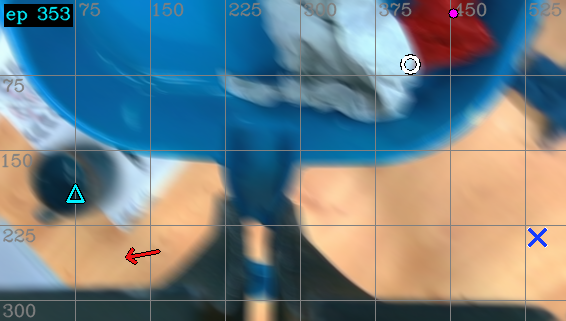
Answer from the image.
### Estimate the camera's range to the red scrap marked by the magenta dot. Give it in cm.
10.4

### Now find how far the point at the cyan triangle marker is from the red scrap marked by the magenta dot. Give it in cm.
47.4

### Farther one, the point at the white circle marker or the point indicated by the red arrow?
point indicated by the red arrow

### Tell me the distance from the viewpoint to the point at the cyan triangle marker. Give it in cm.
47.6

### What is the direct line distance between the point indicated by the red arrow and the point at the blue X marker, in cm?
46.6

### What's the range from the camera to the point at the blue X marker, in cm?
43.4

